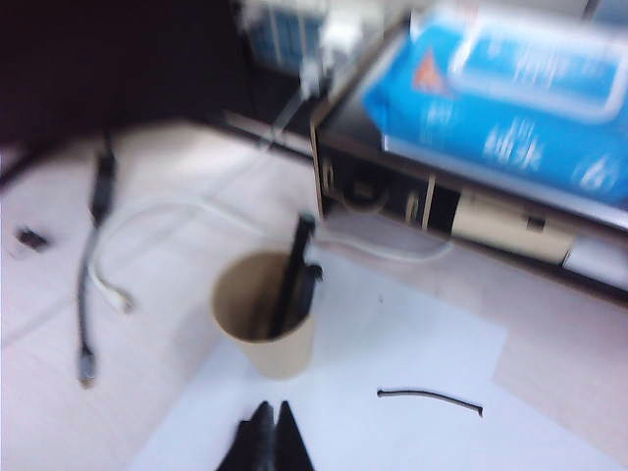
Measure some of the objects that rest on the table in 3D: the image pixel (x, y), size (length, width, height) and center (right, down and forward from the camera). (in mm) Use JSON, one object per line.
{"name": "small black plastic part", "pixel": [25, 235], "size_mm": [25, 13, 25], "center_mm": [-285, 7, 458]}

